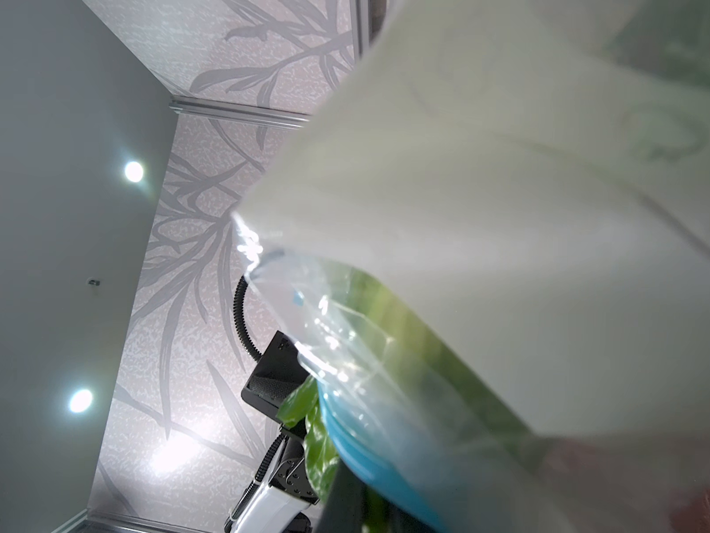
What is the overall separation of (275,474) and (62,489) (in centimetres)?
81.1

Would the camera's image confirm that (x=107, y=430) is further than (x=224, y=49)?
Yes

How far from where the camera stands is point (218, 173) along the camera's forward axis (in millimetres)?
869

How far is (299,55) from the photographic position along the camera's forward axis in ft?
2.088

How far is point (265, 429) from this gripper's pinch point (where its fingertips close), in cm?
80.8

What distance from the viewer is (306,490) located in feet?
0.993

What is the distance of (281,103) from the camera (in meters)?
0.803

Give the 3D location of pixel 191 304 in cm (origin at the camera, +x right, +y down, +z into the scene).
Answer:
(-44.1, 9.7, 83.9)

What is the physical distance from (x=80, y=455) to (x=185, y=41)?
95.1 cm

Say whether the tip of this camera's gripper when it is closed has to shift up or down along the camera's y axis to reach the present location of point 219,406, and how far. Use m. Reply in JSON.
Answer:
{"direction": "down", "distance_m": 0.289}

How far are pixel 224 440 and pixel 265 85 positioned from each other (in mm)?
842

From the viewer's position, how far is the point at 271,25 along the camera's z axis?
582 mm

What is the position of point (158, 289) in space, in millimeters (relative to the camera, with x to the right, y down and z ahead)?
(-535, 60, 854)

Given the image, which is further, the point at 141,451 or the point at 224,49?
the point at 141,451

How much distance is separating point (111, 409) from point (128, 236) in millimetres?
433

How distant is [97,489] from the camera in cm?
81.8

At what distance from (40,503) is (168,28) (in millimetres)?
1005

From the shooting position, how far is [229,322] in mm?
823

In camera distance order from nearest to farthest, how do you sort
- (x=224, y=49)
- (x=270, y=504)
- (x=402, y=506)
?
1. (x=402, y=506)
2. (x=270, y=504)
3. (x=224, y=49)

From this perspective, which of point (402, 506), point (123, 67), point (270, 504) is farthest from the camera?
point (123, 67)

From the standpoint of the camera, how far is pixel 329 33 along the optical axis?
0.570 metres

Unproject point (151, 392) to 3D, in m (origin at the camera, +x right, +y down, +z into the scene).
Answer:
(-0.536, 0.312, 0.827)

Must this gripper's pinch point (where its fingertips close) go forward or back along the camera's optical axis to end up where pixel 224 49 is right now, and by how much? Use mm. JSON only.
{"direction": "forward", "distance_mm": 569}

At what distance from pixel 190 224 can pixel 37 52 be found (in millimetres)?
398

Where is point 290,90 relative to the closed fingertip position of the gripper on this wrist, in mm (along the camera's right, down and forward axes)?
(-161, -454, 654)

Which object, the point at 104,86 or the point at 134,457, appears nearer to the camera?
the point at 104,86

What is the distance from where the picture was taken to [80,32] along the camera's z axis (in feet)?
2.109
